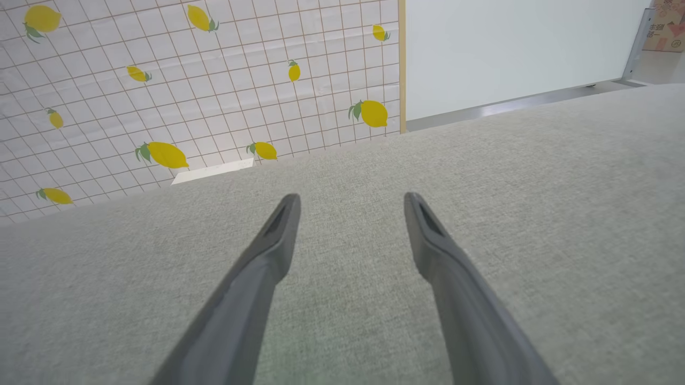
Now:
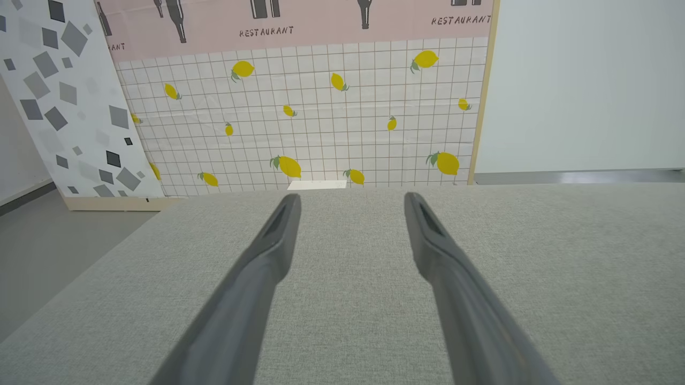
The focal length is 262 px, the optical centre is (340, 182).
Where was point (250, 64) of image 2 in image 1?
[51, 9]
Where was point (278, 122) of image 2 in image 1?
[127, 94]
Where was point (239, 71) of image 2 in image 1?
[38, 24]
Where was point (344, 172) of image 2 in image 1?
[248, 148]
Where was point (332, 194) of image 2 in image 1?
[163, 197]
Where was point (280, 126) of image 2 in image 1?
[132, 100]
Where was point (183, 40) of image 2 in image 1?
out of view
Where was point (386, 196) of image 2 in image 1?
[265, 180]
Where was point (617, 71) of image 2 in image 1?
out of view
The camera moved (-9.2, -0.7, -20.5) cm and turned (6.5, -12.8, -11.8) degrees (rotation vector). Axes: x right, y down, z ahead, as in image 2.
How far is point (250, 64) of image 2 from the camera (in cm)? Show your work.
Same point in image 1: (51, 9)
Lens distortion: too large to triangulate
Estimated depth ≈ 85.2 cm
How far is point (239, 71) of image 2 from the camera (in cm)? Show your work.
Same point in image 1: (38, 24)
Lens distortion: too large to triangulate
Estimated depth ≈ 86.4 cm
